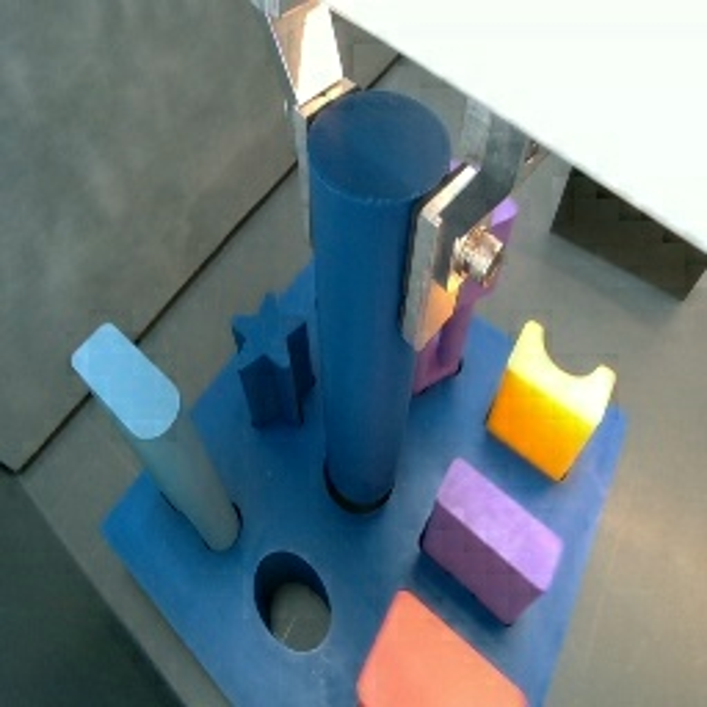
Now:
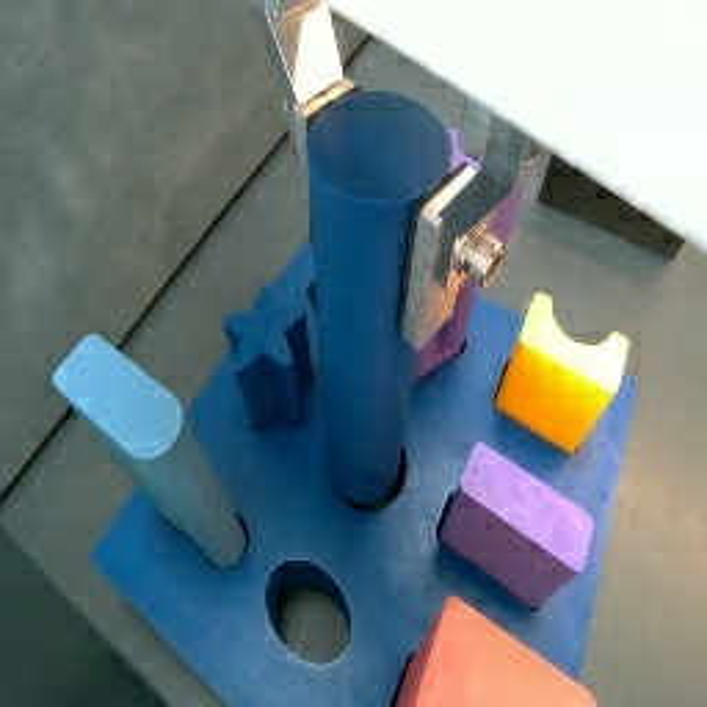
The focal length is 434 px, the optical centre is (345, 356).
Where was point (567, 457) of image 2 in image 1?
[553, 483]
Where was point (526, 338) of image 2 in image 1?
[514, 363]
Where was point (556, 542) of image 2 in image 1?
[524, 560]
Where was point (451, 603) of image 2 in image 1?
[401, 596]
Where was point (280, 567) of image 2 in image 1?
[269, 557]
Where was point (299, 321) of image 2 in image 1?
[300, 328]
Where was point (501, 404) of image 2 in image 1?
[491, 426]
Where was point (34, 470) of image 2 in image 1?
[56, 444]
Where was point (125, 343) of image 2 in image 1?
[145, 335]
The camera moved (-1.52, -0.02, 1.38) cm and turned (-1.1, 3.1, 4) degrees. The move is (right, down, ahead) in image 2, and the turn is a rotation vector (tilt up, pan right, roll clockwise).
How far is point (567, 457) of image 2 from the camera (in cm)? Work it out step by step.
Same point in image 1: (553, 483)
Lens distortion: small, but non-square pixels can throw off triangulation
Depth by eye ≈ 24.1 cm
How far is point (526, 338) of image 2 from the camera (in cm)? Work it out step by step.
Same point in image 1: (514, 363)
Lens distortion: small
Without the rotation = (514, 363) rotated by (1.1, -3.1, -4) degrees = (487, 344)
Parallax in x = 487 − 526 = -39 px
Pixels from centre = 487 − 345 = 142 px
Depth = (focal length × move right − pixels from centre × move ahead) ÷ parallax = (434 × (-1.52) − 142 × 1.38) ÷ (-39) = (-659.68 − 195.96) ÷ (-39) = -855.64 ÷ (-39) = 21.9 cm
